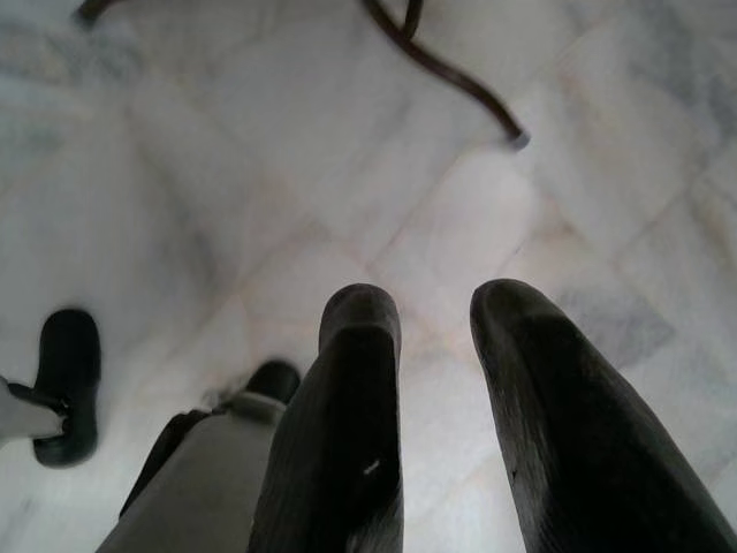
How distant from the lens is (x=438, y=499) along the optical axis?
62.9 cm

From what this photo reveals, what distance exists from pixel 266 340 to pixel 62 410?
25.5 cm

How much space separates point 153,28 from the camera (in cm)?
64.3

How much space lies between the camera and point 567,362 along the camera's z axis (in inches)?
2.60

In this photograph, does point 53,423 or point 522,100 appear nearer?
point 53,423

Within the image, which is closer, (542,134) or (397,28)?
(397,28)

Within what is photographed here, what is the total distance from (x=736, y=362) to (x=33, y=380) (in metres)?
0.967

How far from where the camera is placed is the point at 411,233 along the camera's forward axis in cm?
65.4

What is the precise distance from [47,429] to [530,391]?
0.651 m

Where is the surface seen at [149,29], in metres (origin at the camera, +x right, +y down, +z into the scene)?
(-0.300, -0.332, 0.642)

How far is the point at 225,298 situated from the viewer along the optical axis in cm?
62.2

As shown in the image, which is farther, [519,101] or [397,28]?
[519,101]

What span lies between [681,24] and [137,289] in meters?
0.956

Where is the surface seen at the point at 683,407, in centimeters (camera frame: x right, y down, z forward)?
(45.6, 19.7, 67.1)

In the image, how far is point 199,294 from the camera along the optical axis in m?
0.620

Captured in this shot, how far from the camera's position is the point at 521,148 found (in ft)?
2.226

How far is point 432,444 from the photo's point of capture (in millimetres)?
632
